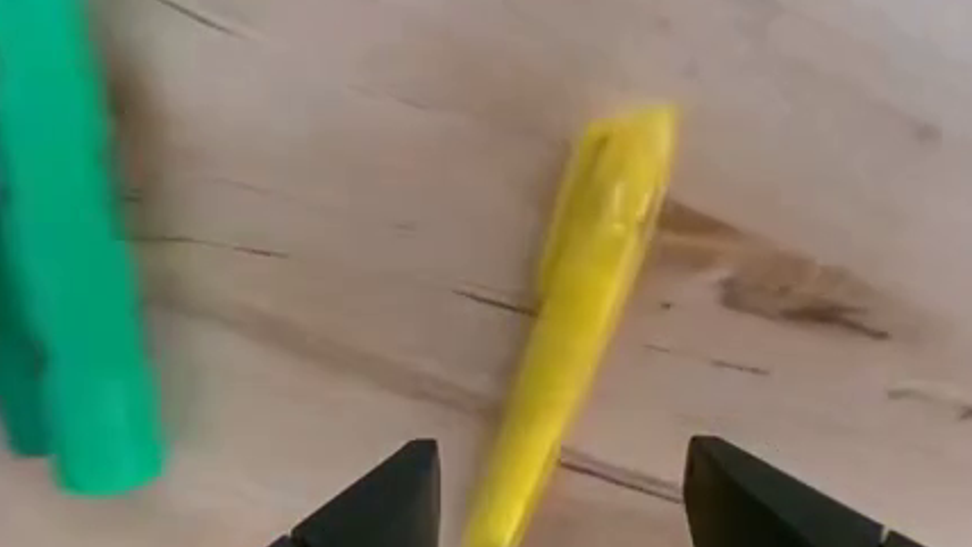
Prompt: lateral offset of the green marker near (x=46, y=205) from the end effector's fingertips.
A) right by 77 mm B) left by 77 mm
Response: B)

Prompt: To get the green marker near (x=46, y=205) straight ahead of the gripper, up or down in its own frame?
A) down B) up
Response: B)

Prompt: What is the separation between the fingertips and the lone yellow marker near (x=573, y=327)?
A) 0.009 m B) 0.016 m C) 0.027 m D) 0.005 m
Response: C)

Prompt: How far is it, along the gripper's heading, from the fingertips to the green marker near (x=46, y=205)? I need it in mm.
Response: 12 mm

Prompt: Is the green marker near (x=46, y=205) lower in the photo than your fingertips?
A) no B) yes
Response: A)

